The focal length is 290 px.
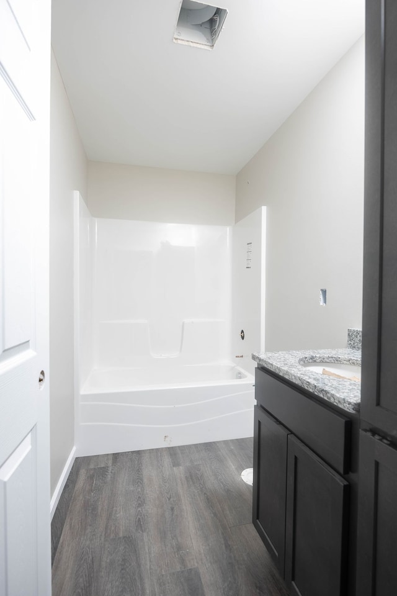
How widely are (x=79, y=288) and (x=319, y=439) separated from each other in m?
2.00

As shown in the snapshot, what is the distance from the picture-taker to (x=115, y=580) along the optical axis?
122 cm

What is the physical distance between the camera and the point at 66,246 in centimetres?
201

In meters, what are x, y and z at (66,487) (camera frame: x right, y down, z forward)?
(-0.82, 1.18, 1.83)

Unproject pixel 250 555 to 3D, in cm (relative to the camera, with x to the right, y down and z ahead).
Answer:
(24, 117, 134)

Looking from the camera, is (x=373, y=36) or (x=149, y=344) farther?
(x=149, y=344)

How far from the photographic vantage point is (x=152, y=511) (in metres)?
1.61

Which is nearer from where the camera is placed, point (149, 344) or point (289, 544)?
point (289, 544)

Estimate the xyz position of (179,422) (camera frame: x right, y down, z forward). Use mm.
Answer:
(-151, 991, 2346)

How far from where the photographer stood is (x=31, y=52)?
0.84 meters

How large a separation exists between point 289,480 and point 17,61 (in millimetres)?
1520

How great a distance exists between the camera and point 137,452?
2.25 meters

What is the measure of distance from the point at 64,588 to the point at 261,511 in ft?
2.80

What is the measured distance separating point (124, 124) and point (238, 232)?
4.98ft

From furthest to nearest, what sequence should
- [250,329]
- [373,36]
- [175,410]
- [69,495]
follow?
[250,329]
[175,410]
[69,495]
[373,36]

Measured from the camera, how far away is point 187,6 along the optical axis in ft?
4.66

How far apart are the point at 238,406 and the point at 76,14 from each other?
2676 millimetres

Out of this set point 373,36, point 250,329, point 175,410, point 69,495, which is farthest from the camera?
point 250,329

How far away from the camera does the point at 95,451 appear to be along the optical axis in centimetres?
222

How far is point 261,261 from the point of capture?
2627 mm

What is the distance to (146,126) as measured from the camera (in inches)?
94.0

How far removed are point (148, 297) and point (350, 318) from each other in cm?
215

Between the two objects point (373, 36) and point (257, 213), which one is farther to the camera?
point (257, 213)
